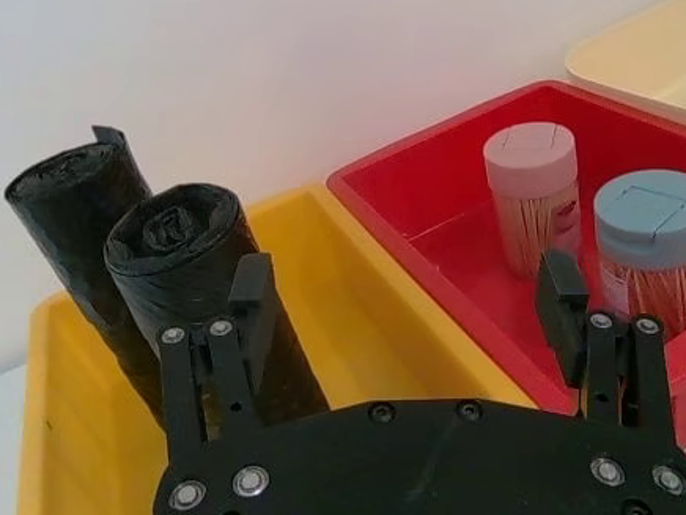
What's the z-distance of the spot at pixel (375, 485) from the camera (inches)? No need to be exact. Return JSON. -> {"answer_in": 4}
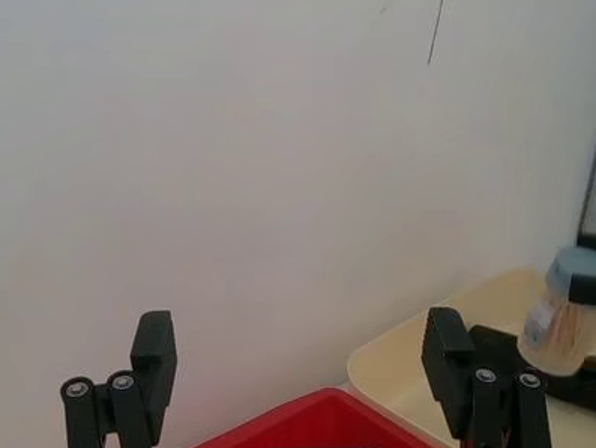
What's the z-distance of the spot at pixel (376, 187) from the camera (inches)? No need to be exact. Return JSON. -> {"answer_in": 22}
